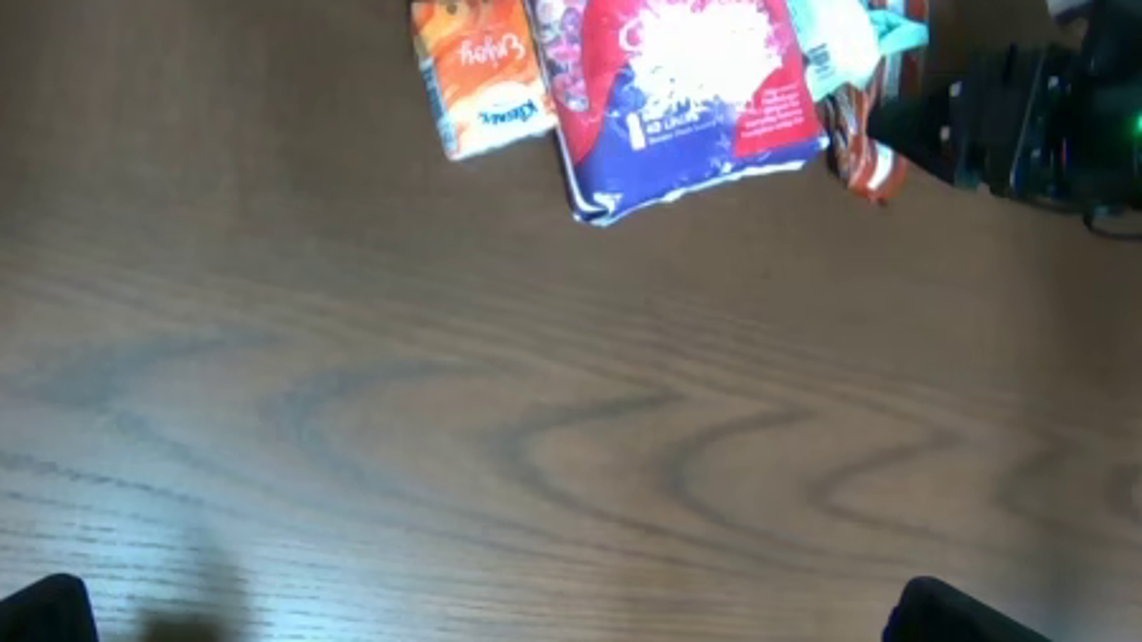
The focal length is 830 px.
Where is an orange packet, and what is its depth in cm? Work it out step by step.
Location: (473, 26)
Edge pixels: (426, 83), (537, 55)
Span in pixels = √((537 − 426)² + (83 − 55)²) = 114 px
True span ≈ 5.4 cm
Distance from the camera = focal length × true span / span in pixels = 830 × 5.4 / 114 = 39.3 cm
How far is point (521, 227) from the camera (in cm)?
42.9
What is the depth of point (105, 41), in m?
0.38
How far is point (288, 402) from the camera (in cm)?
39.9
